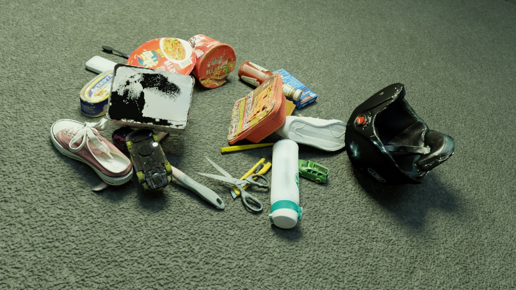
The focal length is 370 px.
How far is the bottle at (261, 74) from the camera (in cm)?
112.2
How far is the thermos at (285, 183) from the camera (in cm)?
86.3
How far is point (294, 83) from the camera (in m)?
1.16
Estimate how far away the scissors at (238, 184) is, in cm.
83.9
